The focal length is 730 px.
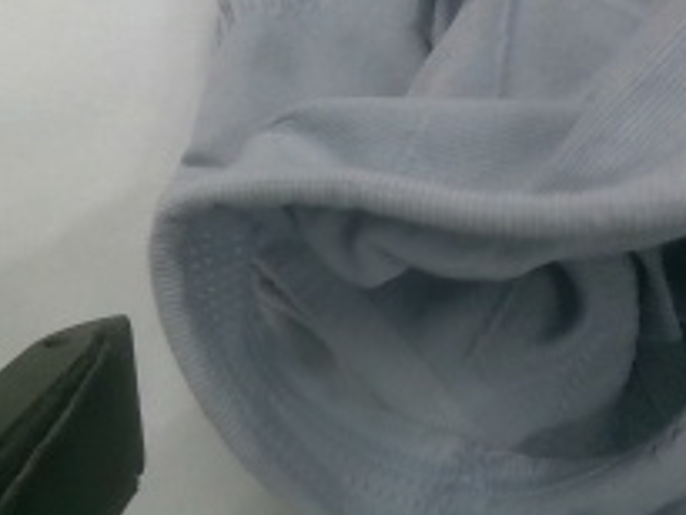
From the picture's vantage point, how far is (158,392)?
0.176m

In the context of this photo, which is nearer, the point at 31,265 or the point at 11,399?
the point at 11,399

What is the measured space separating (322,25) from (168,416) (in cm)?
11.8

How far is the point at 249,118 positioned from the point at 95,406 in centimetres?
12.4

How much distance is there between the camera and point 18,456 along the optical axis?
0.069m

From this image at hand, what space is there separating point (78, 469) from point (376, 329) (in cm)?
7.4

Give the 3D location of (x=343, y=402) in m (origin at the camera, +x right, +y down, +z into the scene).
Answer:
(0.000, 0.029, 0.144)

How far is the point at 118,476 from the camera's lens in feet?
0.294

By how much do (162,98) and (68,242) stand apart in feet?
0.178

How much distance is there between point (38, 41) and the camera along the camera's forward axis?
22.2cm

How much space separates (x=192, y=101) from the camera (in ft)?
0.726

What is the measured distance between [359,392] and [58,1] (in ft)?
0.538

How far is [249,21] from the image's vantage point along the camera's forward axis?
0.688ft

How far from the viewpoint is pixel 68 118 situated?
211 mm

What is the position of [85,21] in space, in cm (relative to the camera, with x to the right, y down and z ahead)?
(-7.9, -7.2, 22.9)

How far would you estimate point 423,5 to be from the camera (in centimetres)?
21.8

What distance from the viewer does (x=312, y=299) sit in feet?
0.457

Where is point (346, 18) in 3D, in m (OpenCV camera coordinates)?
(0.001, -0.069, 0.215)

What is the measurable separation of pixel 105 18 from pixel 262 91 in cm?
6.7
